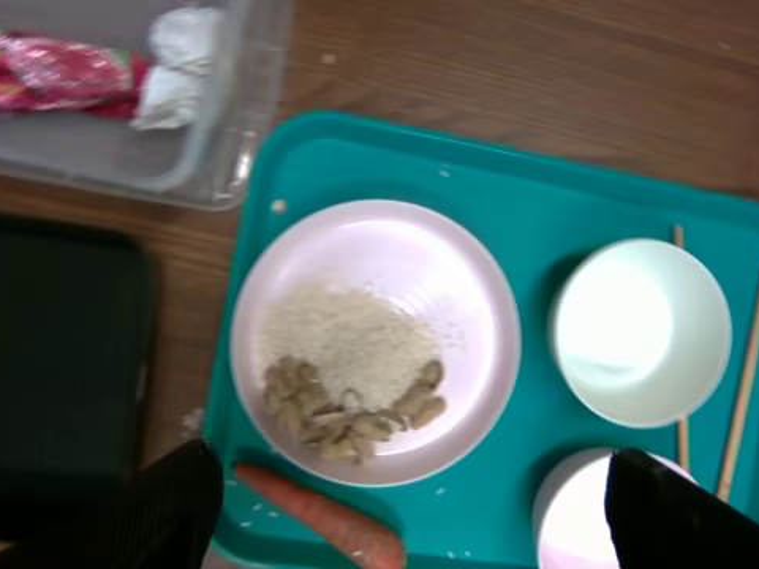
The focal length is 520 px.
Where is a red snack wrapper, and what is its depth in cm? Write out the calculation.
Location: (22, 71)
Edges: (19, 111), (29, 36)
Span in pixels = √((29 - 19)² + (111 - 36)²) = 76 px
Real span ≈ 4.4 cm
Distance from the camera = focal length · real span / span in pixels = 520 · 4.4 / 76 = 30.1 cm
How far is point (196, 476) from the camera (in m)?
0.085
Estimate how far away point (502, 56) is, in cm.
36.7
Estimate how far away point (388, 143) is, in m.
0.348
